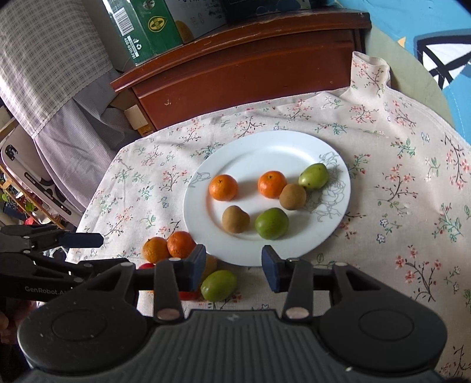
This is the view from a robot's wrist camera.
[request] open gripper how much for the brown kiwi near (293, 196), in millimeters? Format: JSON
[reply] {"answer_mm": 28}
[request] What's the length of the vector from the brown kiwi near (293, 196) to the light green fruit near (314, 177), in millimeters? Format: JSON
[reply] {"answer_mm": 32}
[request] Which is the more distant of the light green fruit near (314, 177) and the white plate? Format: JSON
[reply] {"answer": "white plate"}
